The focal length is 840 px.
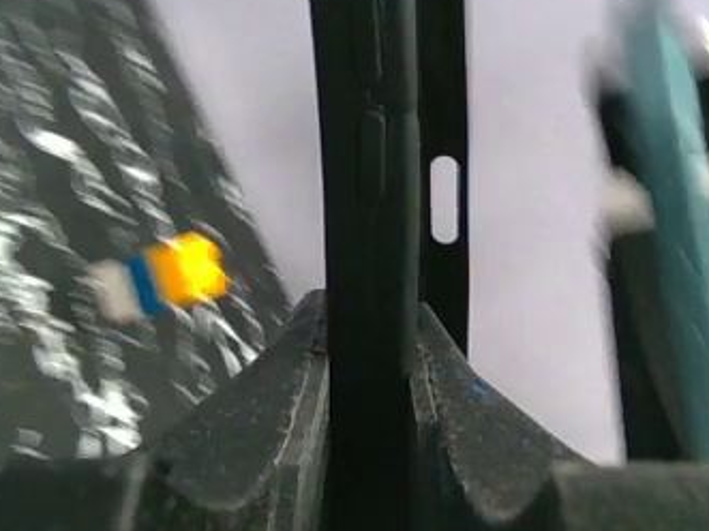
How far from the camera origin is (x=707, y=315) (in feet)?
0.750

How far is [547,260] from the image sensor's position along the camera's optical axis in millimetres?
665

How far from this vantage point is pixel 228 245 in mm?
632

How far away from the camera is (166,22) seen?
0.626m

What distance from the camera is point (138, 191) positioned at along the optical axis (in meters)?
0.544

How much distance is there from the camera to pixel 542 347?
2.328ft

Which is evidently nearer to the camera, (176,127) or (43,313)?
(43,313)

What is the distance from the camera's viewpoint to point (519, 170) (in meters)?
0.631

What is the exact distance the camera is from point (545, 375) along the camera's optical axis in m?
0.724

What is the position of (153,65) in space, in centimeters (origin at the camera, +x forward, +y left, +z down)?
(59.6, 14.3, -14.3)

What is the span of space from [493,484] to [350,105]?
47 mm

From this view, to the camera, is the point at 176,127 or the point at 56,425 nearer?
the point at 56,425

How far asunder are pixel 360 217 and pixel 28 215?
385 millimetres

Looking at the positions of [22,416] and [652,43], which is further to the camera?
[22,416]

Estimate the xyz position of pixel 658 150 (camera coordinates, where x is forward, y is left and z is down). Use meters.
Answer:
(0.254, -0.094, -0.035)

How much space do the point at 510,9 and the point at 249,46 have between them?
0.199 metres

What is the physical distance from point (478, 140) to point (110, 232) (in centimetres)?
27.8

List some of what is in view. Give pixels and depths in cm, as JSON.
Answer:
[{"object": "thin black phone case", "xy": [365, 16], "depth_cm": 9.4}]
